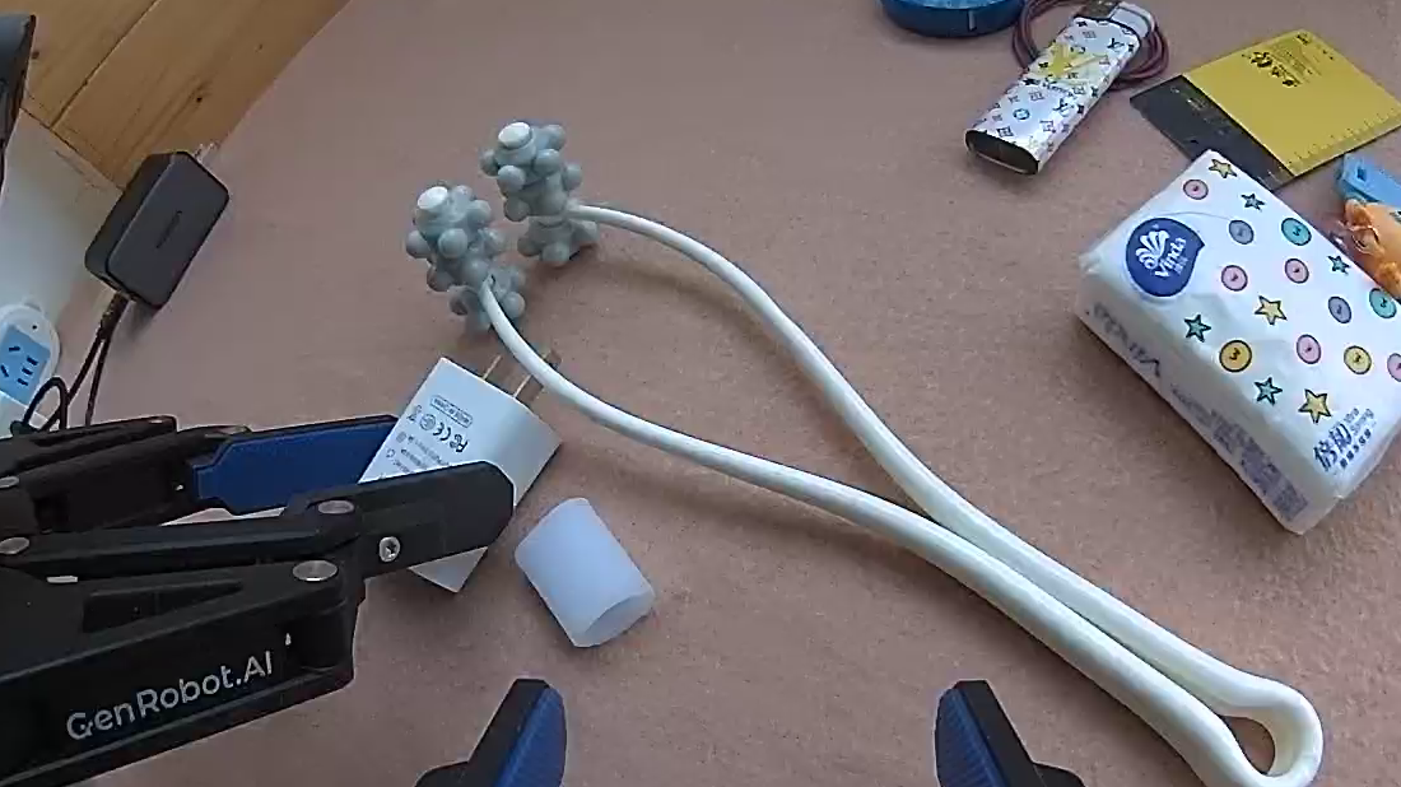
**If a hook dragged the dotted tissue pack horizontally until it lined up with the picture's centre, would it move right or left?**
left

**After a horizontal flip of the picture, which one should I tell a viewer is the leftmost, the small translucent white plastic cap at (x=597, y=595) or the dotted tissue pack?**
the dotted tissue pack

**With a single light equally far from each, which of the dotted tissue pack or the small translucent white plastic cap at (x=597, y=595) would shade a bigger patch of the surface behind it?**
the dotted tissue pack

